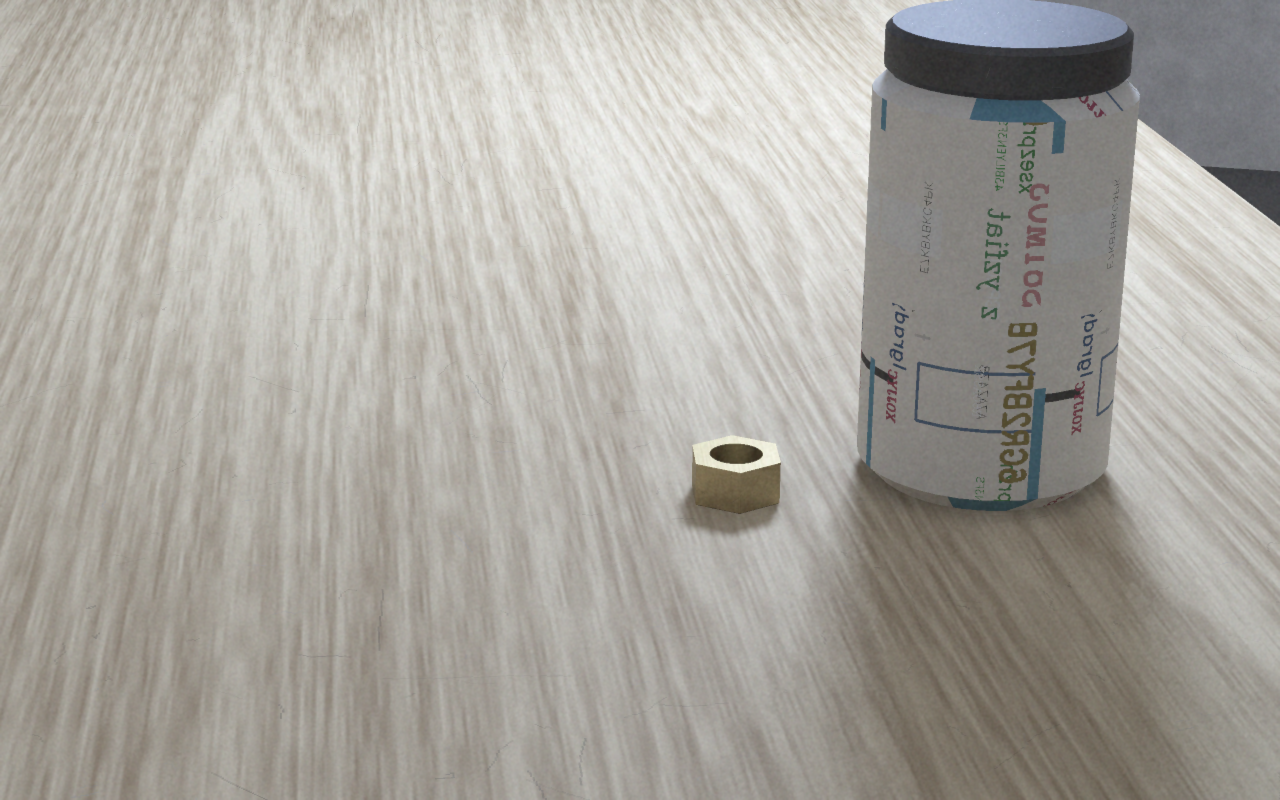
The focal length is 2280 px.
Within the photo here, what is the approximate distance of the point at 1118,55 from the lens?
2.127ft

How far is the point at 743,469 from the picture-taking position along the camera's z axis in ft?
2.241

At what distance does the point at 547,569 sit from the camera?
0.650 m

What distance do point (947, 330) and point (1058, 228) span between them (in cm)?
4.4

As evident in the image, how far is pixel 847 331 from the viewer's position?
0.838 meters

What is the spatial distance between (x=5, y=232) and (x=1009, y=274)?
1.548ft

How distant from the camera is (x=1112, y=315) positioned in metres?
0.679

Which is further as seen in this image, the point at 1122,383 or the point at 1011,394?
the point at 1122,383

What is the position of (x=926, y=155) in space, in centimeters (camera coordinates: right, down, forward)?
(8.2, -7.0, 65.2)

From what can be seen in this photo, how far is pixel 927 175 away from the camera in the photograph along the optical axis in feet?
2.146

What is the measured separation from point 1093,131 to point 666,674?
0.198 meters

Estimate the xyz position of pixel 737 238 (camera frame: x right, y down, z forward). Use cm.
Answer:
(4.0, -6.7, 94.4)

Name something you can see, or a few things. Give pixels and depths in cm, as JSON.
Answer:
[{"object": "nut", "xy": [736, 474], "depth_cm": 68.1}]

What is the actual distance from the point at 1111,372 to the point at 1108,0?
2.879m

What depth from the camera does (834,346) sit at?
2.700 feet

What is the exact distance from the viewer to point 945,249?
0.658m

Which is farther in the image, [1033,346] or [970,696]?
[1033,346]

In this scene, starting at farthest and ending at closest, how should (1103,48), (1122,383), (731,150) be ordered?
(731,150) → (1122,383) → (1103,48)
